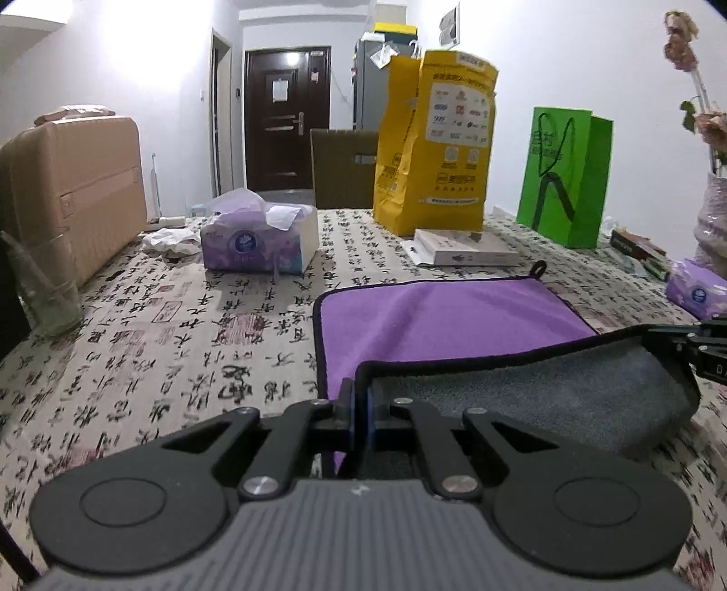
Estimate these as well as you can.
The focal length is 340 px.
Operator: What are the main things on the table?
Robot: There is a purple and grey cloth, a yellow bag, a green bag, tissue packs, a flat white box, a clear glass and a vase with flowers.
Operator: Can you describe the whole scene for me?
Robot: A table with a patterned cover holds a purple cloth with dark edging, which is partly folded over to show its grey side. Bags, boxes and tissues stand around it, and a black gripper is in the foreground. Behind the table are white walls and a dark brown door.
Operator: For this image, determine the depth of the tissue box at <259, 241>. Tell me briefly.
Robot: Its depth is about 37.0cm.
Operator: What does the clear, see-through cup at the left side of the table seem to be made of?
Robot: It seems to be made of glass or clear plastic.
